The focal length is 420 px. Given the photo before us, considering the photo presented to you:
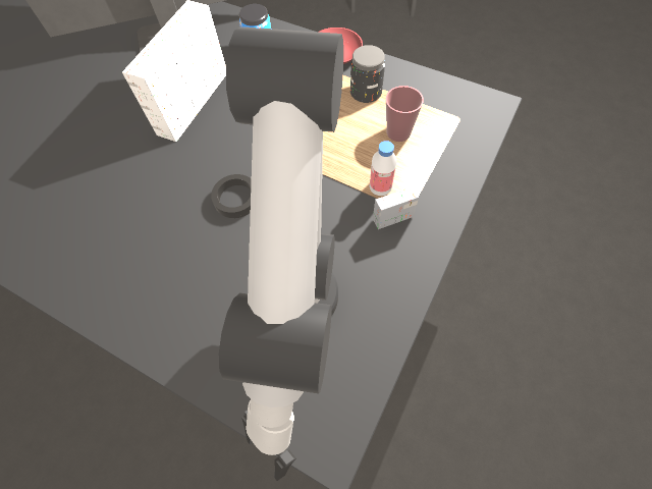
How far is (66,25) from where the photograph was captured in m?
1.091

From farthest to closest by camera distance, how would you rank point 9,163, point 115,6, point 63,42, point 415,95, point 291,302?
1. point 63,42
2. point 115,6
3. point 9,163
4. point 415,95
5. point 291,302

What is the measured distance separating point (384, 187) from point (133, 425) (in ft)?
4.463

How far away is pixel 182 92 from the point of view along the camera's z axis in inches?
39.10

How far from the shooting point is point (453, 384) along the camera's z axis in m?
1.630

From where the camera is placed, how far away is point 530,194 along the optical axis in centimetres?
202.8

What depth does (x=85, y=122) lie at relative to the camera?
1.074m

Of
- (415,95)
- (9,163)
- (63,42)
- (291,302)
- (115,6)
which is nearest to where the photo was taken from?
(291,302)

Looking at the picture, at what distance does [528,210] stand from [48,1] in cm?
194.1

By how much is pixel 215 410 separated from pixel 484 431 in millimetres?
1190

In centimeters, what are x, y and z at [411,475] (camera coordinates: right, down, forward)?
(30.1, 81.7, 149.2)

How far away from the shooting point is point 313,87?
447mm

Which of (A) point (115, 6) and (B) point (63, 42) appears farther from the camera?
(B) point (63, 42)

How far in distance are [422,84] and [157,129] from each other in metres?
0.680

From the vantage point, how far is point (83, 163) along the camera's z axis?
101.1 centimetres

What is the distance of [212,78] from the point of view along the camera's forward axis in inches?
42.75

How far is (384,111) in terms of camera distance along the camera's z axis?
41.60 inches

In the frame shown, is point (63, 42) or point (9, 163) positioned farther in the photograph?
point (63, 42)

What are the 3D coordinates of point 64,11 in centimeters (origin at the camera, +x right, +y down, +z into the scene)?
(-65.8, -58.7, 106.1)

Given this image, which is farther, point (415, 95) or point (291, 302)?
point (415, 95)

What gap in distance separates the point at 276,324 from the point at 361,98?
747 millimetres

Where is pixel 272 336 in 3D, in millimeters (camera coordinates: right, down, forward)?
(-60, 104, 475)

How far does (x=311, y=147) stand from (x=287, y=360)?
0.241 m
